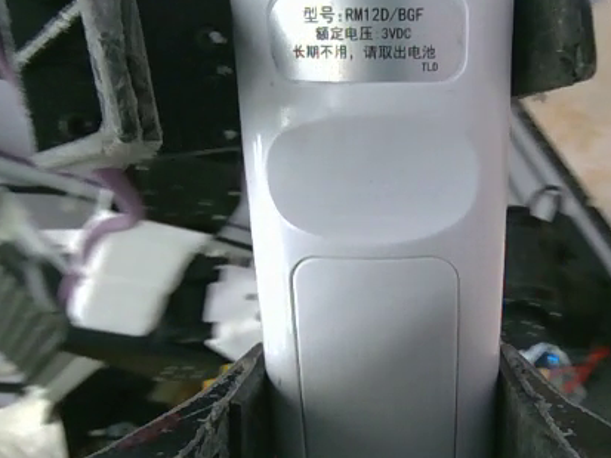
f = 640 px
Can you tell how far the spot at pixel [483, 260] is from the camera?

0.101 meters.

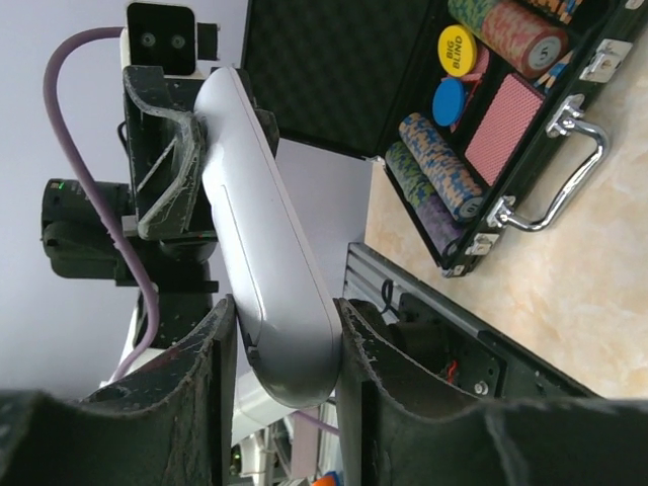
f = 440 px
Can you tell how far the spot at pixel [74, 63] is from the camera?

0.590 meters.

